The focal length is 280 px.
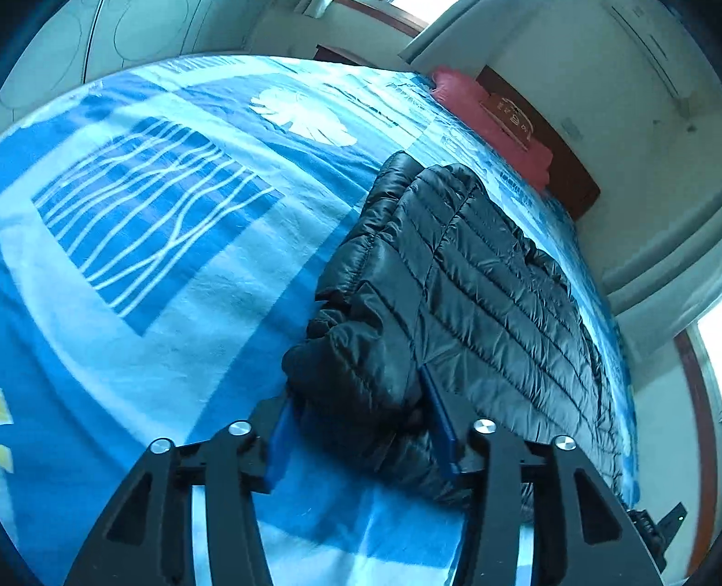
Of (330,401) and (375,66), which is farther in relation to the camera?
(375,66)

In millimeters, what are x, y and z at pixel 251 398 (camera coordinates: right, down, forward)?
(-51, 49, 118)

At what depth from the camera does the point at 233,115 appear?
0.22m

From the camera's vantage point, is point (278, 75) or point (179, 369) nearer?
point (179, 369)

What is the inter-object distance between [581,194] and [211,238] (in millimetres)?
2125

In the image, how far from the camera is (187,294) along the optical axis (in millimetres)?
125

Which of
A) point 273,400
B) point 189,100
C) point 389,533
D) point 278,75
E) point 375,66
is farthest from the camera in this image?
point 375,66

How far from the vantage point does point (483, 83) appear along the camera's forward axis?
1.25 metres

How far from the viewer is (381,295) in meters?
0.13

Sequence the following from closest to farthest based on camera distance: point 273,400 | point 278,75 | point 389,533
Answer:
1. point 273,400
2. point 389,533
3. point 278,75

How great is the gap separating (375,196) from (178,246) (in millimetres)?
137

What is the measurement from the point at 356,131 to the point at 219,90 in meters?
0.19

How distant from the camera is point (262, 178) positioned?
196 mm

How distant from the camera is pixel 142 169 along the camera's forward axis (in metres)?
0.14

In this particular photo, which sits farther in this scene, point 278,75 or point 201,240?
point 278,75

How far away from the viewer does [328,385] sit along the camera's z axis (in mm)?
106

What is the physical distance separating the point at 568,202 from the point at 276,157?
2.00 m

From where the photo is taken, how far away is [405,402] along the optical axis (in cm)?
10.4

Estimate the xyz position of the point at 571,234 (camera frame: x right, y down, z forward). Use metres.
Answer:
(1.226, -0.353, 1.285)

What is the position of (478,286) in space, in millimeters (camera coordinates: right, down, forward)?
(83, -5, 187)

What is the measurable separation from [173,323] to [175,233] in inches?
2.22

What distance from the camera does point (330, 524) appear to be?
0.10 metres

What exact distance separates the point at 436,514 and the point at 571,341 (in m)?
0.21
